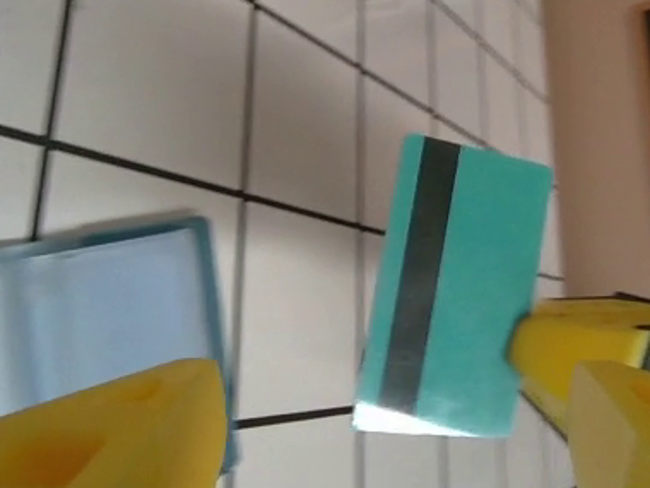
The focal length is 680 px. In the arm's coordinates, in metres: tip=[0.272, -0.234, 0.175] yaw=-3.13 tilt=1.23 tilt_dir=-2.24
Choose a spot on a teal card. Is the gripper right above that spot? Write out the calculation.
Teal card: pixel (450, 278)
Spot straight below the gripper: left of the picture
Gap right in the picture ≈ 0.099 m
Gap up in the picture ≈ 0.033 m
Picture right, in the arm's axes = (cos(yaw), sin(yaw)) = (cos(-3.13), sin(-3.13)) = (-1.000, -0.012)
Picture up, in the arm's axes = (-sin(yaw), cos(yaw)) = (0.012, -1.000)
Move = gap right × picture right + gap up × picture up = 0.099 × (-1.000, -0.012) + 0.033 × (0.012, -1.000) = (-0.099, -0.034) m
Goal = tip + move = (0.272, -0.234) + (-0.099, -0.034) = (0.173, -0.268) m
Length of the move = √((-0.099)² + (-0.034)²) = 0.105 m
Lined up (within 0.02 m)? 0.105 ≥ 0.02, so no
